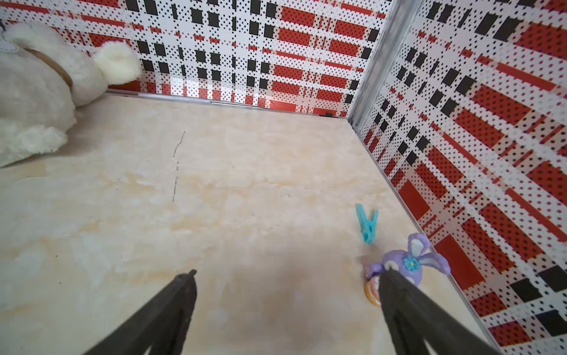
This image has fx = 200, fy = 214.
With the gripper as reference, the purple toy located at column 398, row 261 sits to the right.
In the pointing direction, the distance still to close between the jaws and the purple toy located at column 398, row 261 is 8.1 centimetres.
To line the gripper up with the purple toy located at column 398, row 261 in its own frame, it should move 10.8 centimetres right and 7.2 centimetres down.
